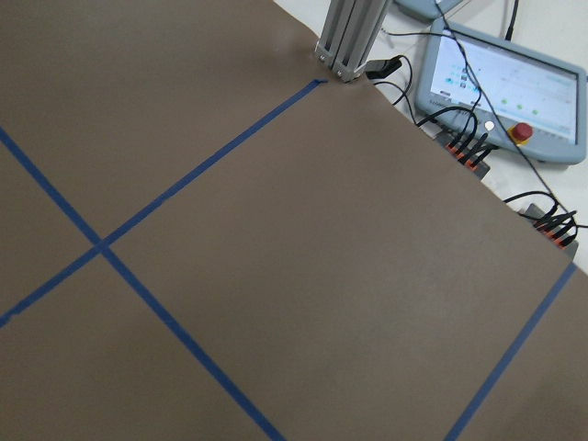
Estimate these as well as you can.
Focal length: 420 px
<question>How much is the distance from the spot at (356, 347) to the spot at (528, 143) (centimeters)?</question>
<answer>approximately 47.1 cm</answer>
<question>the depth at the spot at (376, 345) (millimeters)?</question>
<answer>approximately 456 mm</answer>
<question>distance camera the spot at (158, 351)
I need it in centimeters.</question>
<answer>approximately 42.0 cm</answer>
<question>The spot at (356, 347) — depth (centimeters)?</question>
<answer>approximately 45.2 cm</answer>
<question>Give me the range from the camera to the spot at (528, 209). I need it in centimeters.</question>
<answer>approximately 65.5 cm</answer>
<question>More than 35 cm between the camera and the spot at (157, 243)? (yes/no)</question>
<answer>yes</answer>
